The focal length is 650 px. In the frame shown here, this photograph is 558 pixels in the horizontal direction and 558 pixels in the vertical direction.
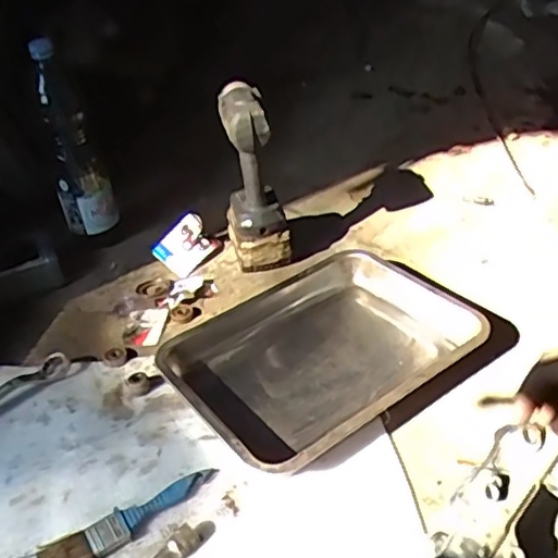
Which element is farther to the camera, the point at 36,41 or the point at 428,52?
the point at 428,52

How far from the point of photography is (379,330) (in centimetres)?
84.6

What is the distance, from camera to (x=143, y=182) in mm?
1136

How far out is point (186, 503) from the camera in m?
0.67

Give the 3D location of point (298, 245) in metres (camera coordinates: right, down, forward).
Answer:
(0.029, -0.051, 0.978)

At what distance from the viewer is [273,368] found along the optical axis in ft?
2.77

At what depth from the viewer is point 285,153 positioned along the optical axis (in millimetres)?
1258

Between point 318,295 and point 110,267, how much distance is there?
1.121 ft

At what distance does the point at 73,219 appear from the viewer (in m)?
1.01

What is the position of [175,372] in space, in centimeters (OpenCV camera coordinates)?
(-12.5, 11.3, 79.0)

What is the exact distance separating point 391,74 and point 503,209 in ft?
1.77

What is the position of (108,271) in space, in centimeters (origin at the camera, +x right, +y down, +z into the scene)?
(-26.5, -1.2, 101.0)

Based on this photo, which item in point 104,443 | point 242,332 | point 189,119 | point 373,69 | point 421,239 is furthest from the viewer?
point 373,69

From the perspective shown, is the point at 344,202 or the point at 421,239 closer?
the point at 421,239

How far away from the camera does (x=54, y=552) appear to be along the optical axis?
2.062 ft

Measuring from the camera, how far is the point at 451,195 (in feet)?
3.66

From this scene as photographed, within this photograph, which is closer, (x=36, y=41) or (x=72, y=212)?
(x=36, y=41)

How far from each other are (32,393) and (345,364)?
0.39 m

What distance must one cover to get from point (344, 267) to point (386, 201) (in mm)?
247

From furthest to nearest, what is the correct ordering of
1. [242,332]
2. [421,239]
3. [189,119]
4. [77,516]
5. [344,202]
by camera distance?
[189,119] > [344,202] > [421,239] > [242,332] > [77,516]

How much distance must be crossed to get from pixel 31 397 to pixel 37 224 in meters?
0.45

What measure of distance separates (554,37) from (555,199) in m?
0.62

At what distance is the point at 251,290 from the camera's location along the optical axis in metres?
0.96
